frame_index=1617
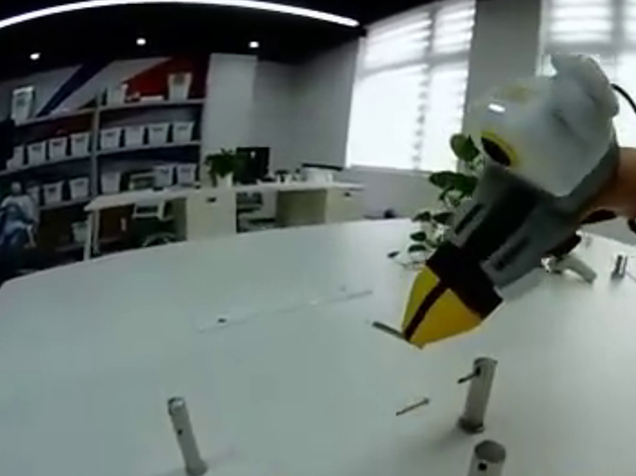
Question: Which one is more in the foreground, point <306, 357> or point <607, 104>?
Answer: point <607, 104>

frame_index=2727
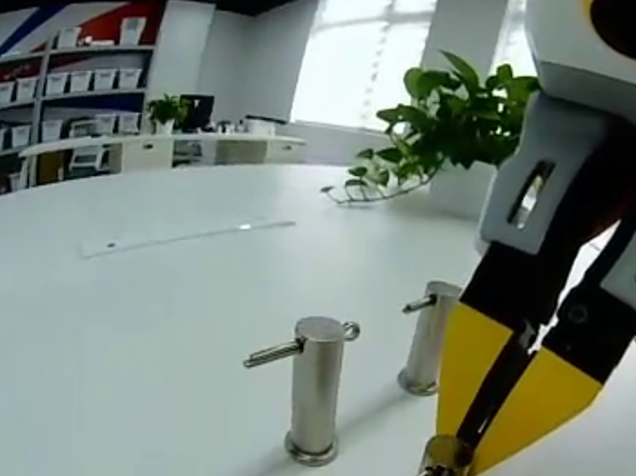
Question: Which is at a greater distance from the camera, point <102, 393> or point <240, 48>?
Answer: point <240, 48>

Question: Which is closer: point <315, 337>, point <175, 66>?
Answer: point <315, 337>

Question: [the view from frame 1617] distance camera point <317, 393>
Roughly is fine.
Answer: 35 cm

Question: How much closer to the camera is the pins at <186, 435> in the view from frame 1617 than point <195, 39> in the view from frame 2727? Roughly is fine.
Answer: 449 cm

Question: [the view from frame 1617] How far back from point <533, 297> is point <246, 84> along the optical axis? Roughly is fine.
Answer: 473 cm

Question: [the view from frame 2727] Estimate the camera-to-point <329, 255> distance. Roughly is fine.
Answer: 43 cm

